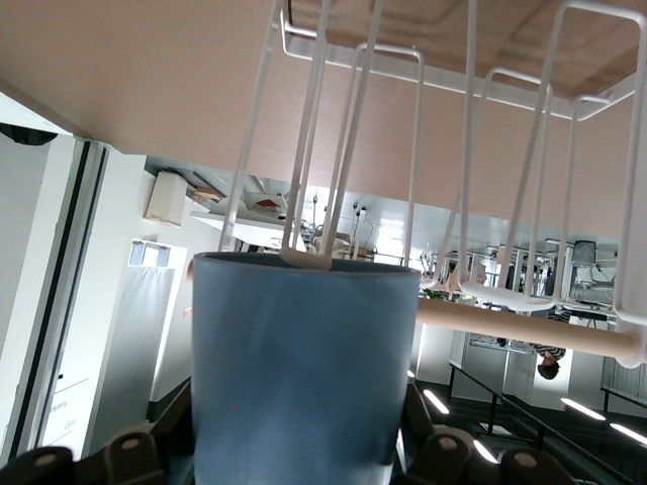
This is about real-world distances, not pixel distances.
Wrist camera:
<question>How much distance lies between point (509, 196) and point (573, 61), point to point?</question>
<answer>13.4 inches</answer>
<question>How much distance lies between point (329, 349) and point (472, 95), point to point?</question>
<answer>6.6 inches</answer>
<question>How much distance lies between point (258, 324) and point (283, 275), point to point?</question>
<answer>0.6 inches</answer>
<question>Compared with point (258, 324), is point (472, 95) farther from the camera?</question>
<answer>yes</answer>
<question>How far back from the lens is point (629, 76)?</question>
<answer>9.6 inches</answer>
